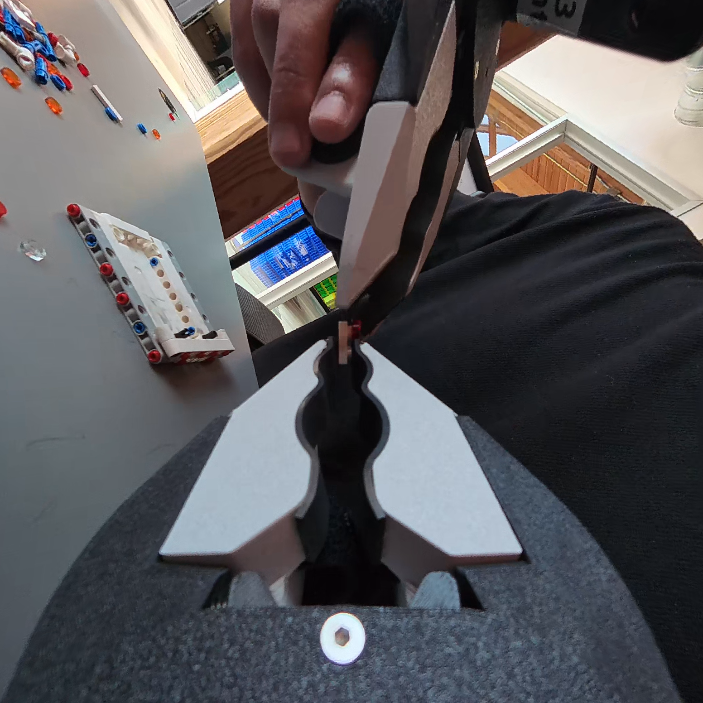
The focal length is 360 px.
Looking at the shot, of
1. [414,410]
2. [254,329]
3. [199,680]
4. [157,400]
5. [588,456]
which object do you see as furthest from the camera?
[254,329]

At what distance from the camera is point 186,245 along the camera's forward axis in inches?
12.19

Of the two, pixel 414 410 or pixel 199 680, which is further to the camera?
pixel 414 410

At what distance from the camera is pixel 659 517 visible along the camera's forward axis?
173mm

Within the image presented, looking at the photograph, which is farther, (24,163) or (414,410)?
(24,163)

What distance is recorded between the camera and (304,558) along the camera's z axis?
6.9 centimetres

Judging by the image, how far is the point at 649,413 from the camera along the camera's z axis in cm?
20.8

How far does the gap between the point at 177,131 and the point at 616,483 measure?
55.0cm

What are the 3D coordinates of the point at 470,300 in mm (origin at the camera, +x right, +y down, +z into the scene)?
(101, -41, 316)

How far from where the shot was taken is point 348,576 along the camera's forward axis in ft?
0.655

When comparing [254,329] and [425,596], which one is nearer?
[425,596]

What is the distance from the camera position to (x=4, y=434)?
0.340 ft

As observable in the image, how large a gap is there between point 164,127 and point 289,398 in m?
0.450

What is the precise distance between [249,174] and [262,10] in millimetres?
726

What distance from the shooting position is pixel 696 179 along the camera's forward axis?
188.4 cm

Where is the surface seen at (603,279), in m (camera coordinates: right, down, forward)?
(0.192, -0.052, 0.286)

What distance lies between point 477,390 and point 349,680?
0.233 m

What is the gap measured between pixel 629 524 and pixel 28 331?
0.898 feet

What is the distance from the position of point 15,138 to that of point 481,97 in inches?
8.52

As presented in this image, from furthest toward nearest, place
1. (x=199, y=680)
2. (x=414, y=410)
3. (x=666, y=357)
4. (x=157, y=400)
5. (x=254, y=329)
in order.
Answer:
1. (x=254, y=329)
2. (x=666, y=357)
3. (x=157, y=400)
4. (x=414, y=410)
5. (x=199, y=680)

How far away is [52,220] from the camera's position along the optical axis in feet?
0.566

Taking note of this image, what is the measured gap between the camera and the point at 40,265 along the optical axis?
151mm

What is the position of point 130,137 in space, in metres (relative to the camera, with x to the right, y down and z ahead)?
(-0.179, -0.170, 0.312)
